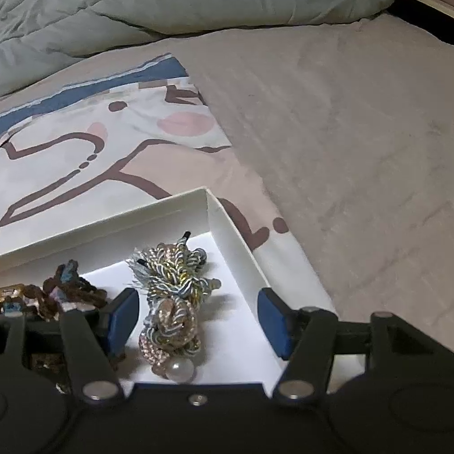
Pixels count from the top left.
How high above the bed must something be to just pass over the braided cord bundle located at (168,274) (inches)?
2.7
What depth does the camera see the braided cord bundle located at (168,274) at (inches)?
8.2
